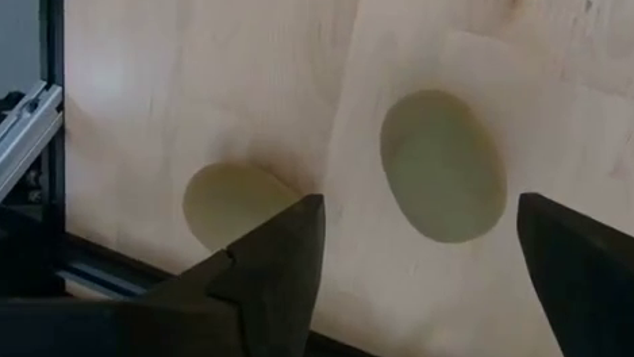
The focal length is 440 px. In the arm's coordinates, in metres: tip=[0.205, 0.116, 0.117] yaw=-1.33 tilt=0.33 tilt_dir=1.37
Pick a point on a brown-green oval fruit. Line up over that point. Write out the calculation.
Brown-green oval fruit: pixel (444, 167)
Where the gripper would land: (465, 132)
Error right in the picture ~ -0.007 m
Error up in the picture ~ -0.014 m
Picture right, in the arm's axes = (cos(yaw), sin(yaw)) = (cos(-1.33), sin(-1.33)) = (0.238, -0.971)
Picture up, in the arm's axes = (-sin(yaw), cos(yaw)) = (0.971, 0.238)
Move = error right * picture right + error up * picture up = -0.007 * (0.238, -0.971) + (-0.014) * (0.971, 0.238) = (-0.015, 0.003) m
Goal = tip + move = (0.205, 0.116) + (-0.015, 0.003) = (0.190, 0.119) m
Length of the move = sqrt((-0.015)**2 + 0.003**2) = 0.015 m
Already lined up (within 0.02 m)? 0.015 < 0.02, so yes
